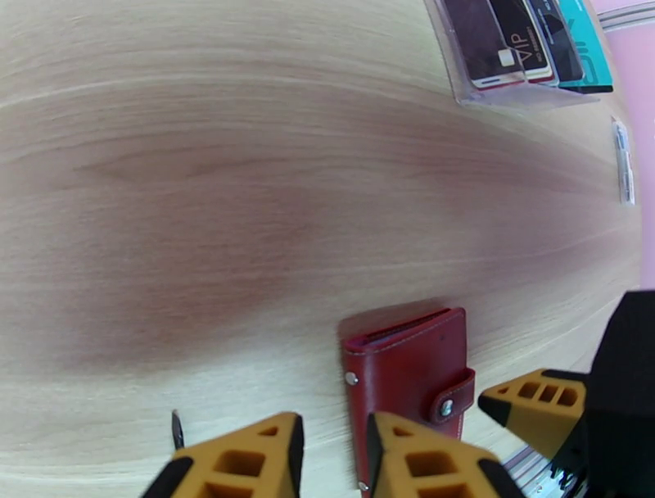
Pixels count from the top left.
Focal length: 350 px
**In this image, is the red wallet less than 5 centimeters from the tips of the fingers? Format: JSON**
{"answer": false}

